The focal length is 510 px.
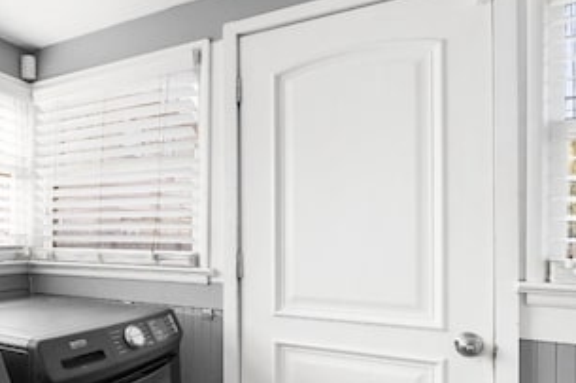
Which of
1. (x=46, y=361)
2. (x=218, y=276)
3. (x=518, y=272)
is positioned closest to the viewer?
(x=46, y=361)

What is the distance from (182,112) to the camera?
2187 millimetres

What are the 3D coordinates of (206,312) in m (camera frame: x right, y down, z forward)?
(-0.34, 0.50, 2.04)

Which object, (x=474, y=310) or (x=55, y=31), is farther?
(x=55, y=31)

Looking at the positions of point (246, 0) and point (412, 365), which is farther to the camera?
point (246, 0)

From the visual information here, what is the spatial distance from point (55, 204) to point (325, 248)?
135cm

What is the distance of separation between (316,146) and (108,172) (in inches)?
37.7

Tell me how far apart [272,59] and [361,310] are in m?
1.00

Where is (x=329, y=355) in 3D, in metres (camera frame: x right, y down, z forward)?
(0.14, 0.61, 1.89)

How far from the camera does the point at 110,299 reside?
2.20 metres

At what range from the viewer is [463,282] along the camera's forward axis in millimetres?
1785

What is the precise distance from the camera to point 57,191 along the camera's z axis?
7.75 ft

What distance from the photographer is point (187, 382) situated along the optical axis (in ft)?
6.67

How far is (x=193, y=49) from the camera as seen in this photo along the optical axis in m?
2.18

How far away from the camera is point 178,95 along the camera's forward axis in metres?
2.20

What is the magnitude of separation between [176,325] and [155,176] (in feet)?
2.32

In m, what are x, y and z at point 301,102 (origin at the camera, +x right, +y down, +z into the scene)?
(0.02, -0.32, 2.02)

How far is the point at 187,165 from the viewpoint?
2.15 metres

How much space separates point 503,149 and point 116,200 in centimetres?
149

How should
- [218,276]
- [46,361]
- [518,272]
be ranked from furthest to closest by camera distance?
[218,276], [518,272], [46,361]

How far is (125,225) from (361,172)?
103 cm

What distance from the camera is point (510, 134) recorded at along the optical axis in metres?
1.78

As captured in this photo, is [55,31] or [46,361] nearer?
[46,361]
